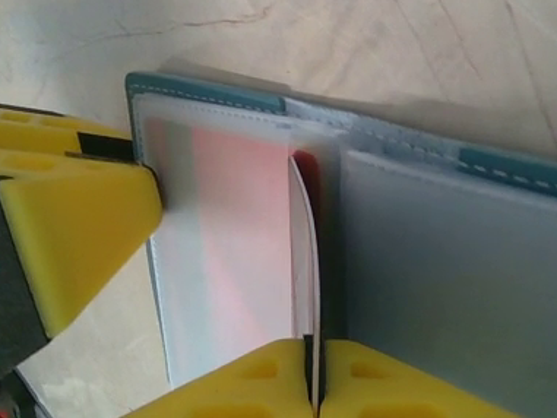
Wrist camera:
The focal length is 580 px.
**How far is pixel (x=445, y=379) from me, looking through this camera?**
4.2 inches.

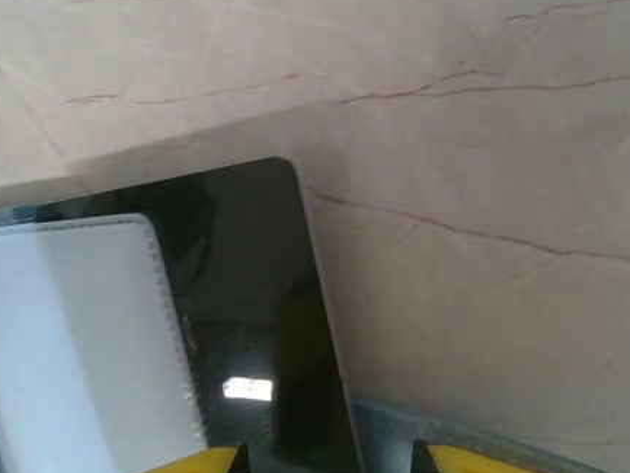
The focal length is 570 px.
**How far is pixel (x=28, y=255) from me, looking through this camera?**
4.7 inches.

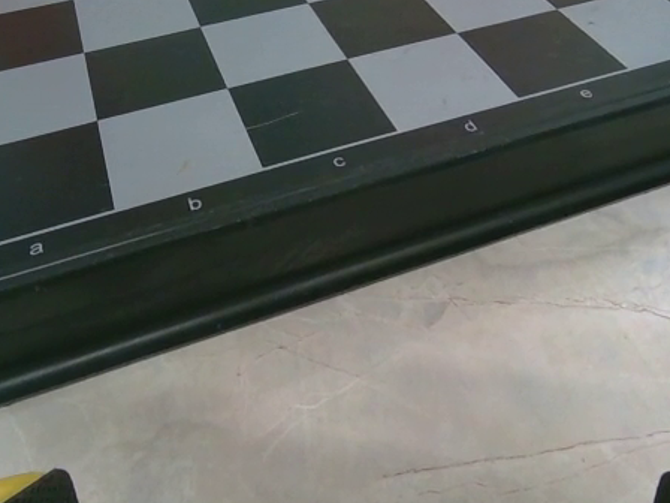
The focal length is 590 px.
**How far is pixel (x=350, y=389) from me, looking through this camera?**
6.4 inches.

